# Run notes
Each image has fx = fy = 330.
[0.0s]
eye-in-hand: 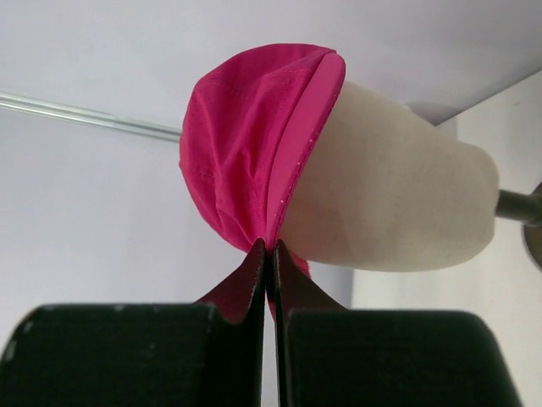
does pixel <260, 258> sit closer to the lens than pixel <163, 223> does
yes
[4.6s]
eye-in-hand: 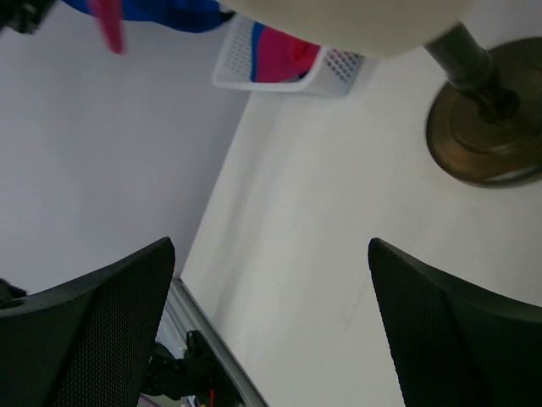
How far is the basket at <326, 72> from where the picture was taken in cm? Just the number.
46.4
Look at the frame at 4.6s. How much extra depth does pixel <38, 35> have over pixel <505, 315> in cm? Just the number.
51.5
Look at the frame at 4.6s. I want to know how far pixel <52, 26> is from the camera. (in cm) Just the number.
58.6
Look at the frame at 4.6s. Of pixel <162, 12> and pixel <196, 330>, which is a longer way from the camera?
pixel <196, 330>
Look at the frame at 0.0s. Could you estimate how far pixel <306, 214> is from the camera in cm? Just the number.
20.8
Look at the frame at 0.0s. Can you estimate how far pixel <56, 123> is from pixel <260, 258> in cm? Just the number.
86.6
